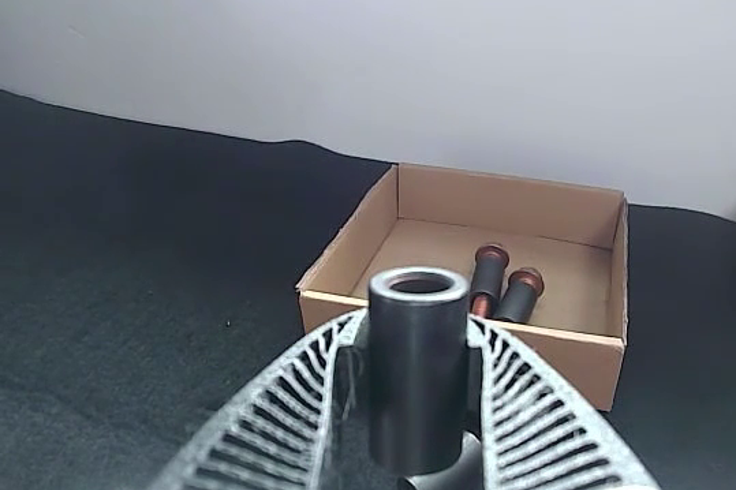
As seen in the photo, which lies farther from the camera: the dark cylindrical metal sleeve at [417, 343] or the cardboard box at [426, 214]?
the cardboard box
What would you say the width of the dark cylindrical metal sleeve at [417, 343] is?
roughly 1.9 cm
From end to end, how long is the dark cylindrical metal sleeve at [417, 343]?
roughly 4.0 cm
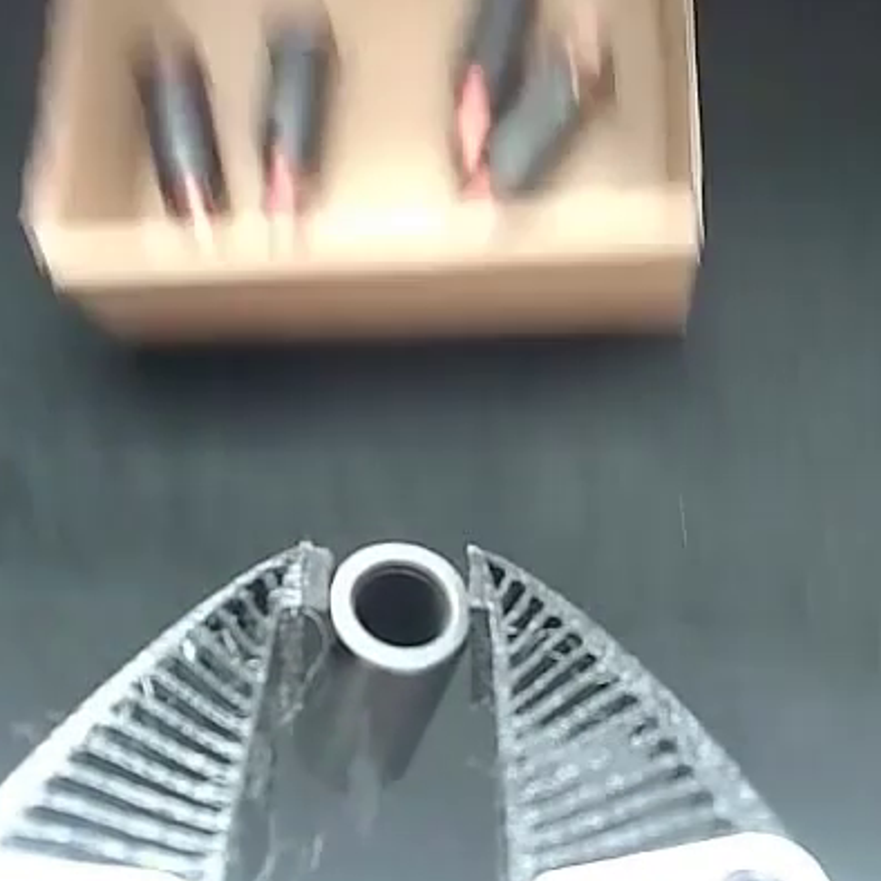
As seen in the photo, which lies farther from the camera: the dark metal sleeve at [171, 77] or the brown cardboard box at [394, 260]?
the dark metal sleeve
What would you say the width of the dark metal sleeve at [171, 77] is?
roughly 1.8 cm
